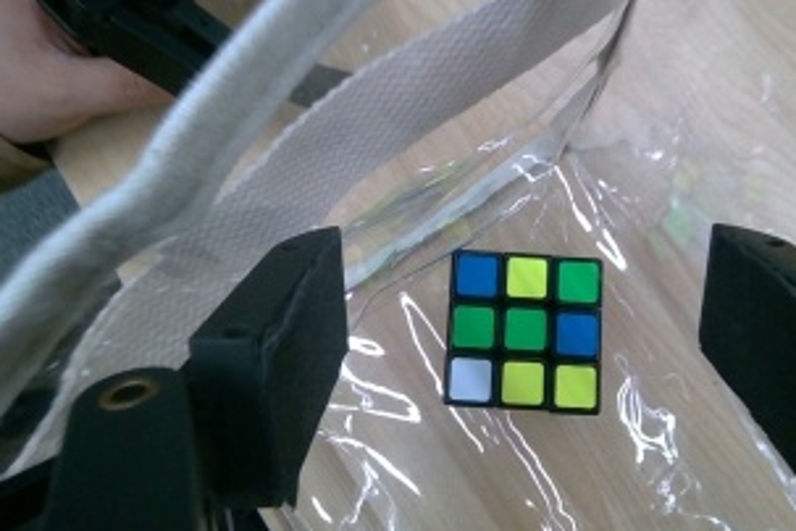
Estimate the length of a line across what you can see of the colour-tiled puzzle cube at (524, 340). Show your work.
Real size ≈ 5.3 cm
Edge pixels: (521, 407), (530, 257)
Apparent size = sqrt((530 - 521)^2 + (407 - 257)^2) = 150 px
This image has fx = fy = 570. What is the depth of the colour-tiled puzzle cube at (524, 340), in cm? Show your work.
Depth = focal length * real size / apparent size = 570 * 5.3 / 150 = 20.1 cm
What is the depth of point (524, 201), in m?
0.274
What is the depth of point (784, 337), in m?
0.078
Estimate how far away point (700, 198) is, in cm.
27.2
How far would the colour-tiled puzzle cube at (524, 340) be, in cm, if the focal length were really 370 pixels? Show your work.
Depth = focal length * real size / apparent size = 370 * 5.3 / 150 = 13.1 cm
